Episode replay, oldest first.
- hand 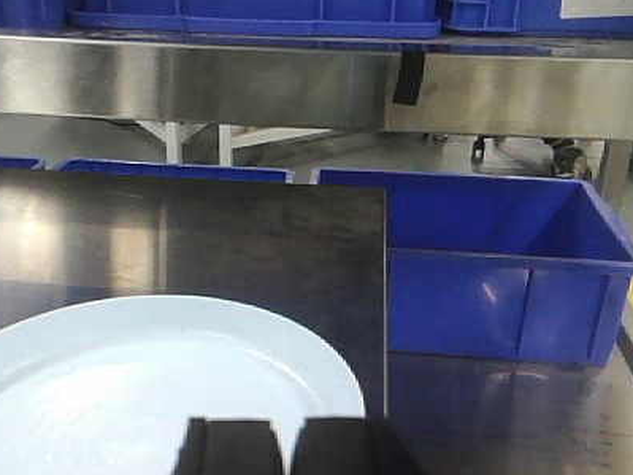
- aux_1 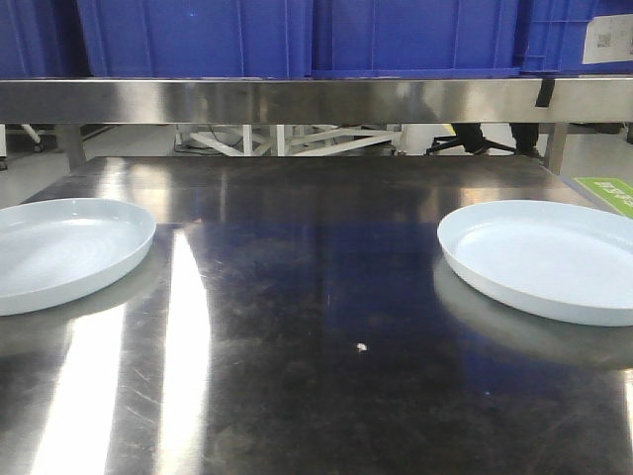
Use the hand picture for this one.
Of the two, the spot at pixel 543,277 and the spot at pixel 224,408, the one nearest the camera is the spot at pixel 224,408.
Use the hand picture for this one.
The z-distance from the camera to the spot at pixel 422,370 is 107.4 cm.
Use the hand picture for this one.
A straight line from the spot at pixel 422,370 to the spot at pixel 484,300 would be 12.7 cm long.
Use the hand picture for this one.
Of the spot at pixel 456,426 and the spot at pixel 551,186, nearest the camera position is the spot at pixel 456,426.
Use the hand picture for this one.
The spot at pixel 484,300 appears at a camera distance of 105.5 cm.
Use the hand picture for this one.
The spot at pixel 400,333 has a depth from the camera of 108.3 cm.
